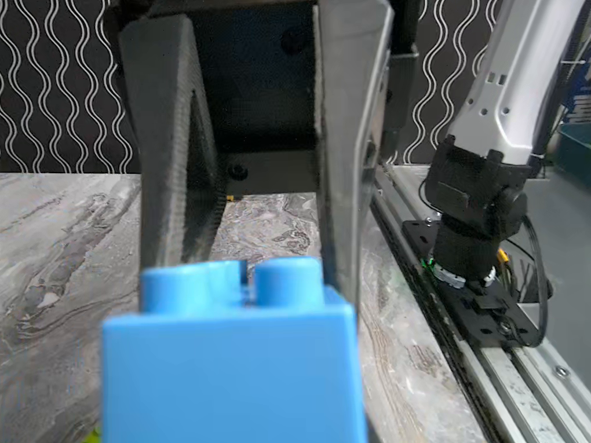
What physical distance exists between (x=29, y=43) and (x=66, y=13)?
8.5 cm

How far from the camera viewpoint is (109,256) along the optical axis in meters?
0.47

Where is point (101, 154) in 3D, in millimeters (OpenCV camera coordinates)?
(-370, -120, 701)

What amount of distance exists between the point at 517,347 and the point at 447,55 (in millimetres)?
455

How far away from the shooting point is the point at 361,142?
91 millimetres

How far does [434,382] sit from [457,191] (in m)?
0.17

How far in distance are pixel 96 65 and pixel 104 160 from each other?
16.7 centimetres

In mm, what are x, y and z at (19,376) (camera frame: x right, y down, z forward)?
(-242, 126, 331)

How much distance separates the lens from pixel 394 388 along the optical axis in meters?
0.36

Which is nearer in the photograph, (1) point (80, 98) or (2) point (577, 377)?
(2) point (577, 377)

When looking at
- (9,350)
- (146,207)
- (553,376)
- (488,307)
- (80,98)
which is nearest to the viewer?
(146,207)

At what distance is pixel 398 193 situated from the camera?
2.188 feet

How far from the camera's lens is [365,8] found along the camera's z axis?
0.11 meters

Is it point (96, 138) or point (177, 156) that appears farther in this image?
point (96, 138)

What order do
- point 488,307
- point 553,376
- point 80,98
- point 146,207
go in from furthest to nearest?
point 80,98, point 488,307, point 553,376, point 146,207

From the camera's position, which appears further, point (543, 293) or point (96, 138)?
point (96, 138)

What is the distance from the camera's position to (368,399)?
0.35 meters

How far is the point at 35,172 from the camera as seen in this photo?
2.337ft

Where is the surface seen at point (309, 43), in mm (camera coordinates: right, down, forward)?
(4, -53, 118)

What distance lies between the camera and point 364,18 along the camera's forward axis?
0.11 metres

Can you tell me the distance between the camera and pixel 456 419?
13.51 inches

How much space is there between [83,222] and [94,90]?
9.71 inches

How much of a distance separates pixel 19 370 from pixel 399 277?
1.323ft
